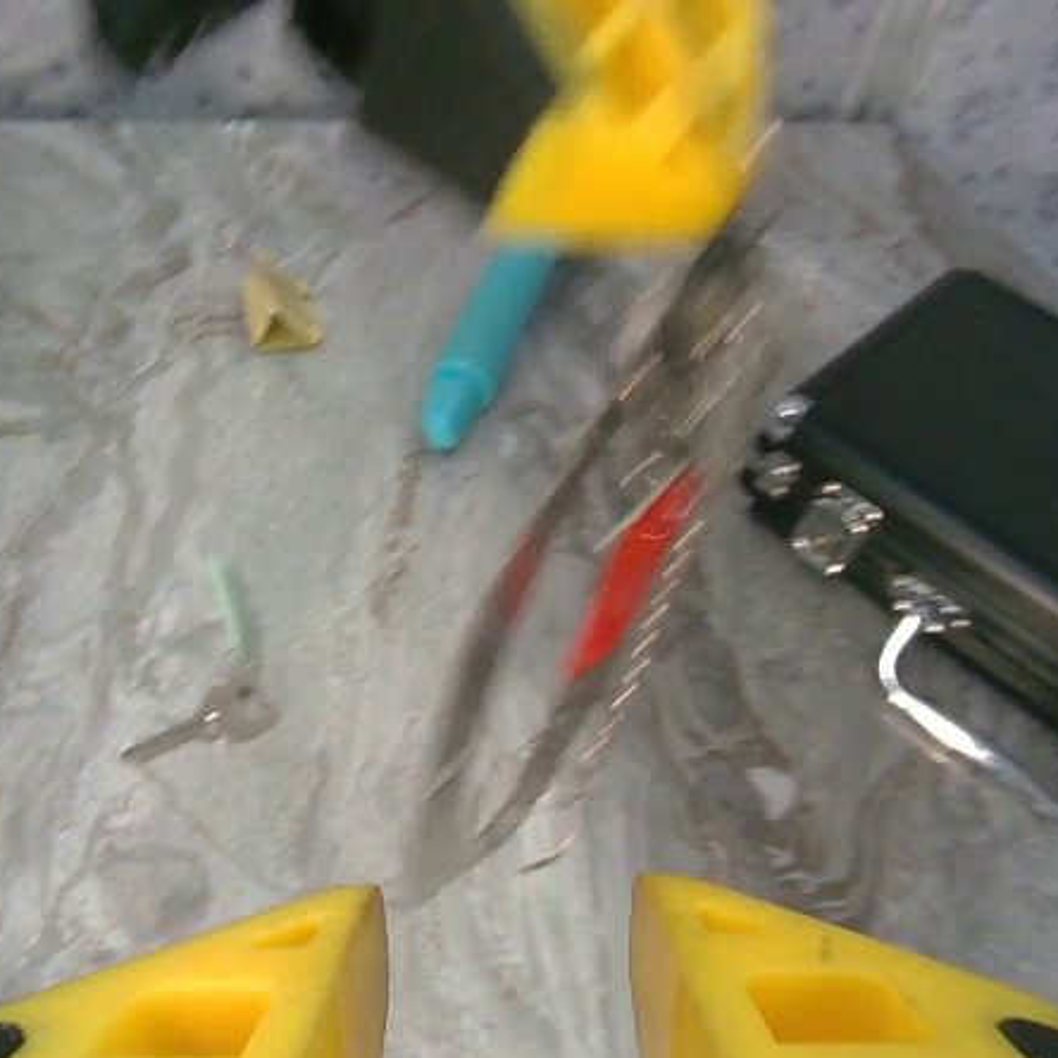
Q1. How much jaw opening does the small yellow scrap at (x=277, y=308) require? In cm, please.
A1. About 3.5 centimeters across.

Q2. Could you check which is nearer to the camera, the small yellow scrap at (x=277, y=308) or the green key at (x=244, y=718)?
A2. The green key is the nearer one.

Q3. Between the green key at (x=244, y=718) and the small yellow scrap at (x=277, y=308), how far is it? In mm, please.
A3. Around 220 millimeters, point to point.

